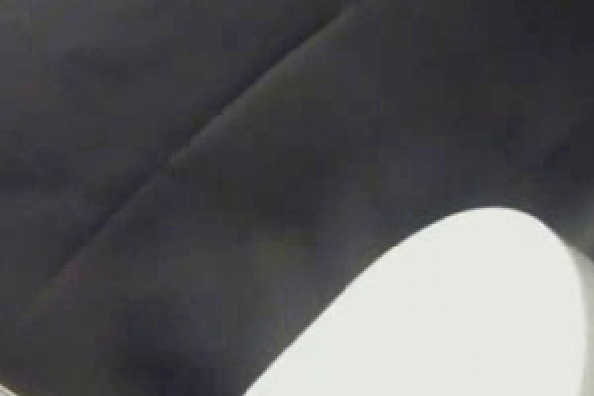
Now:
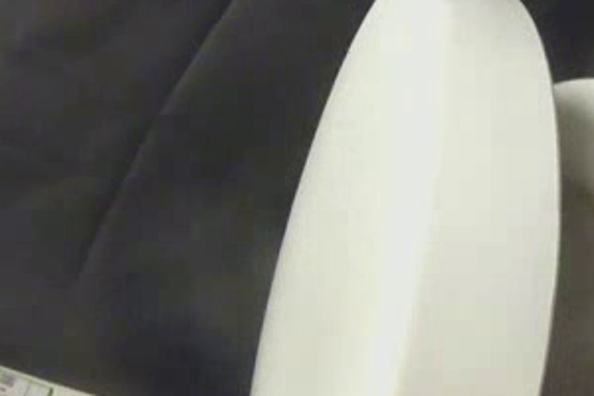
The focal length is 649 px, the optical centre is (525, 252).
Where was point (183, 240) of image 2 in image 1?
[151, 283]
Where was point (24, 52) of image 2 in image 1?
[59, 66]
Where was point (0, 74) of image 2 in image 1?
[30, 79]
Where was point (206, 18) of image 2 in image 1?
[235, 86]
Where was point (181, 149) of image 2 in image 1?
[175, 200]
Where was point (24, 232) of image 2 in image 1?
[6, 233]
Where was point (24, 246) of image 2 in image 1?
[2, 246]
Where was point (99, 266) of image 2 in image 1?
[66, 285]
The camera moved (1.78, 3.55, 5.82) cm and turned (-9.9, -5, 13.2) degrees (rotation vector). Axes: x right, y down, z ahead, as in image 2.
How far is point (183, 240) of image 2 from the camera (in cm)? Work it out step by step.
Same point in image 1: (151, 283)
Lens distortion: too large to triangulate
Depth by eye ~ 76.2 cm
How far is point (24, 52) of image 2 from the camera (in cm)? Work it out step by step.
Same point in image 1: (59, 66)
Lens distortion: too large to triangulate
Depth by eye ~ 56.1 cm
